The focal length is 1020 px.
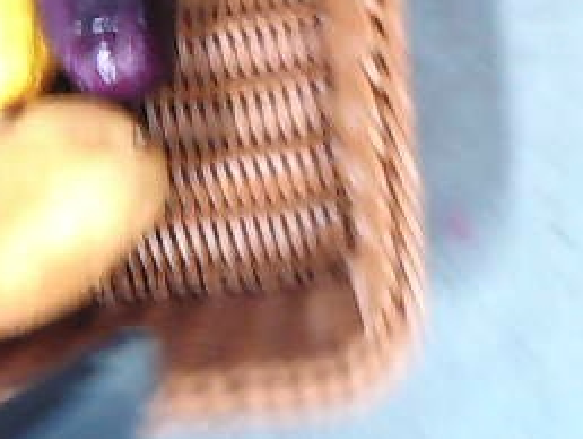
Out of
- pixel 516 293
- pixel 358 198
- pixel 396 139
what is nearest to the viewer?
pixel 396 139

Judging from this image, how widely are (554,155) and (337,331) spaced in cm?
9.6

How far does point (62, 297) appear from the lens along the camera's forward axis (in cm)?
33.3

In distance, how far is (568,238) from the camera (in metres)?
0.339

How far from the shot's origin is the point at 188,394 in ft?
1.024

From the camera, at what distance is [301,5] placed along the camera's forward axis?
35.3 centimetres

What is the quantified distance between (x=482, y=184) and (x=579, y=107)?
0.043 metres

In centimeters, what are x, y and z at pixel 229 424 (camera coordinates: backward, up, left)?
(-37.8, -7.3, 2.1)

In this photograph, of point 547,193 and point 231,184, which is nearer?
point 547,193

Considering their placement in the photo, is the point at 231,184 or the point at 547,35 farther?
the point at 231,184

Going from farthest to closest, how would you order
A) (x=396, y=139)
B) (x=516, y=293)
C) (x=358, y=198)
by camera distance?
(x=516, y=293)
(x=358, y=198)
(x=396, y=139)

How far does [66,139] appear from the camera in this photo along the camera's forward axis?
31.9cm

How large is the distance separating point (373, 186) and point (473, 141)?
64mm

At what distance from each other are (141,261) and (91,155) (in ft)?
0.209

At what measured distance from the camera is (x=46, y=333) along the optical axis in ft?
1.174

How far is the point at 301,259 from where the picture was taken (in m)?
0.358

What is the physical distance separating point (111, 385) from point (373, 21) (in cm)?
21.3

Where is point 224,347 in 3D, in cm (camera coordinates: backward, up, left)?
(-32.3, -3.9, 2.0)

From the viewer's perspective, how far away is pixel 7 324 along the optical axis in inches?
13.20

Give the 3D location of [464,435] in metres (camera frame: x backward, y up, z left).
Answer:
(-0.355, -0.075, -0.060)

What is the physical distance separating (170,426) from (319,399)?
97mm

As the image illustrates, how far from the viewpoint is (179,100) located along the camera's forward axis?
0.367 m

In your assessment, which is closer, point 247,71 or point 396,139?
point 396,139
